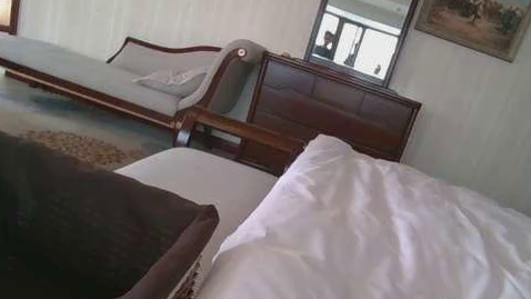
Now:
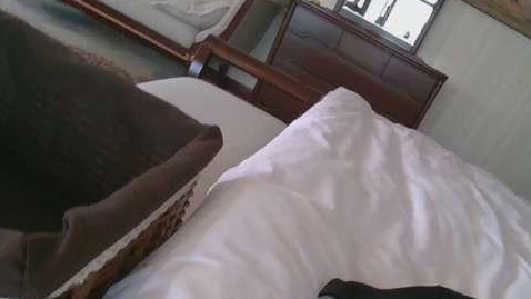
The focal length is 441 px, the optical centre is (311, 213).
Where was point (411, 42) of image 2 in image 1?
[382, 76]
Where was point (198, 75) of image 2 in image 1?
[186, 143]
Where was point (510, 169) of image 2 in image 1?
[498, 180]
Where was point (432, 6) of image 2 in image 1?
[396, 37]
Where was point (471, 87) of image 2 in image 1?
[446, 109]
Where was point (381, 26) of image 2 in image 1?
[351, 65]
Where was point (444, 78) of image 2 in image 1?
[419, 105]
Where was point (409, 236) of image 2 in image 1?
[397, 270]
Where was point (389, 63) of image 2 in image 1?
[364, 100]
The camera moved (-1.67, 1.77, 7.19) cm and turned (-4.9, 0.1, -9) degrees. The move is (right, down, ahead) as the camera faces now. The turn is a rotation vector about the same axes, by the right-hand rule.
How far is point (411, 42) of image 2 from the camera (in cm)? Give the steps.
Match in image 1: (382, 76)
Lens distortion: small
With the camera's turn undone = (382, 76) rotated by (4.9, -0.1, 9) degrees = (407, 47)
Disparity in y = 47 − 42 = 5 px, too small to triangulate
Depth by eye ≈ 327.8 cm
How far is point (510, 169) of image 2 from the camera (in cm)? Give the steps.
Match in image 1: (498, 180)
Lens distortion: small
With the camera's turn undone = (498, 180) rotated by (4.9, -0.1, 9) degrees = (504, 172)
Disparity in x = 504 − 510 = -6 px, too small to triangulate
Depth by eye ≈ 353.8 cm
